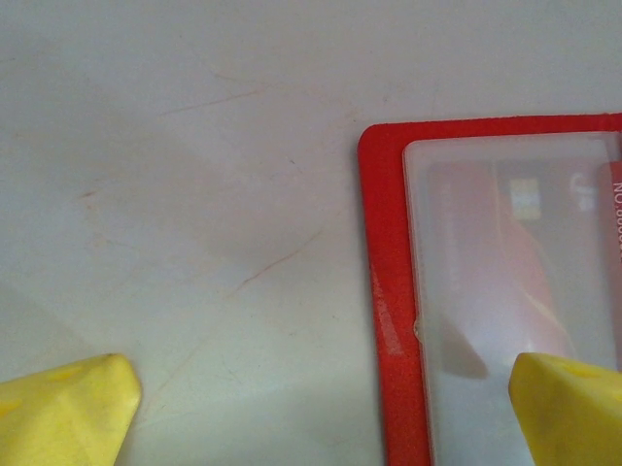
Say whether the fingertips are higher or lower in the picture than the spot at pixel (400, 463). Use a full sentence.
In the picture, the fingertips appear higher than the spot at pixel (400, 463).
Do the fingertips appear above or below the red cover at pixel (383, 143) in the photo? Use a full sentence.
The fingertips appear below the red cover at pixel (383, 143) in the photo.
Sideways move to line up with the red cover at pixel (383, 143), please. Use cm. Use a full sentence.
The left/right gap between the gripper fingers and the red cover at pixel (383, 143) measures 2 cm to the right.
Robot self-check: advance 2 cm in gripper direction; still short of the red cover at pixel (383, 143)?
yes
